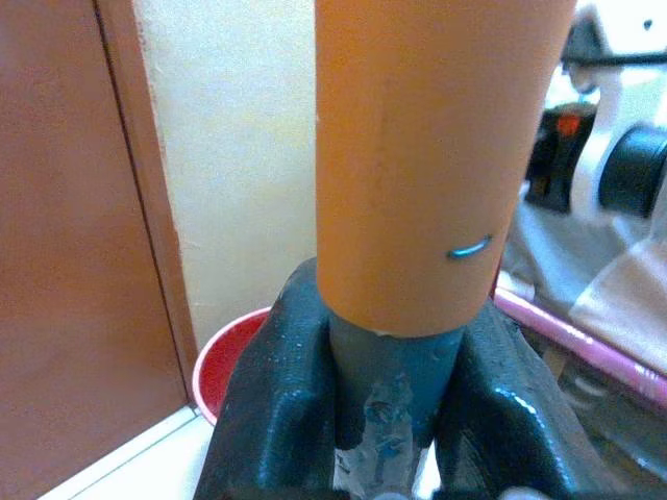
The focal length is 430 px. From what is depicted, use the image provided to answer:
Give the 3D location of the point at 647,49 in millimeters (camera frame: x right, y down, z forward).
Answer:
(130, -84, 178)

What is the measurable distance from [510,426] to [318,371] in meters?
0.027

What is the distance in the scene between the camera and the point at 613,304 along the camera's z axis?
745 millimetres

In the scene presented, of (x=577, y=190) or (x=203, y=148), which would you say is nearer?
(x=577, y=190)

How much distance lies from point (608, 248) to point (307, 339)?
808 mm

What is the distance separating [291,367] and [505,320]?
36 millimetres

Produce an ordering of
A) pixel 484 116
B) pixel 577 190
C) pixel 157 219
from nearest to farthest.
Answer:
pixel 484 116, pixel 577 190, pixel 157 219

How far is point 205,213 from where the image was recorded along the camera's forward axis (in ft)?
2.390

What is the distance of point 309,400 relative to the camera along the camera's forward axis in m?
0.060

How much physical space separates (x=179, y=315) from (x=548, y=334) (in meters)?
0.723

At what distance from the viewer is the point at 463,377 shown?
0.210 ft

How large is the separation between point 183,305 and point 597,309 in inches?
29.49

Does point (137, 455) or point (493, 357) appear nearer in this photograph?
point (493, 357)

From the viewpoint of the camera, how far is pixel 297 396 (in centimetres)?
5.9

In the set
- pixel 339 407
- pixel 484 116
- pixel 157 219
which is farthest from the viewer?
pixel 157 219

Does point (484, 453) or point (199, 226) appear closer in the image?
point (484, 453)

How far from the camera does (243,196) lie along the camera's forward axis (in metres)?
0.761

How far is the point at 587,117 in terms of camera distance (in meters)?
0.202

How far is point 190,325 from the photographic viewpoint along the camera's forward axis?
802 millimetres

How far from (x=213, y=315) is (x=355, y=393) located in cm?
81.6

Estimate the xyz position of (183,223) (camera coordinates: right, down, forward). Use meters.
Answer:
(-0.255, -0.044, 0.711)

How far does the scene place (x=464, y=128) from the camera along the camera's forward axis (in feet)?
0.156

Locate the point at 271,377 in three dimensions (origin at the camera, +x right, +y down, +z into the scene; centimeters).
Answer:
(-0.9, 1.8, 6.1)
